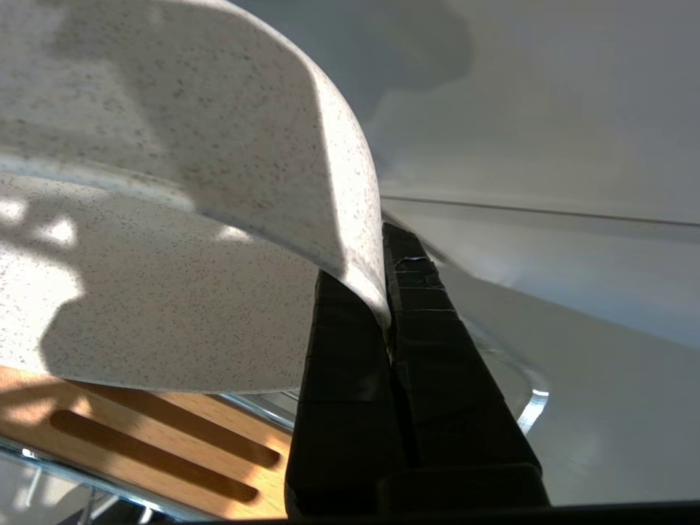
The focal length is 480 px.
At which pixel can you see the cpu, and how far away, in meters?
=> This photo doesn't show any cpu.
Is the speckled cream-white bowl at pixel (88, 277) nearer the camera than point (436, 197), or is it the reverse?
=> The speckled cream-white bowl at pixel (88, 277)
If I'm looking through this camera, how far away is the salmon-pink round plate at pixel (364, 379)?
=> I can't spot any salmon-pink round plate.
